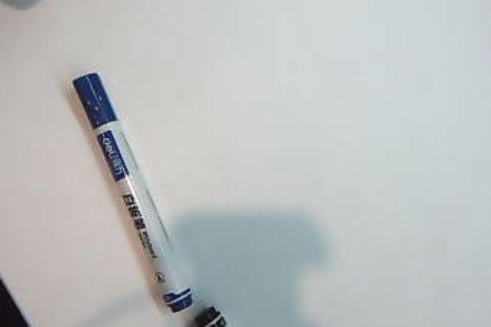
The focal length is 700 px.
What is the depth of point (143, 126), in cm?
41.6
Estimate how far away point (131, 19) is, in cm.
42.8
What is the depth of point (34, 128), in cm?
40.5
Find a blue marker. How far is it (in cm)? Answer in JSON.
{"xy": [174, 289], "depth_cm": 38.7}
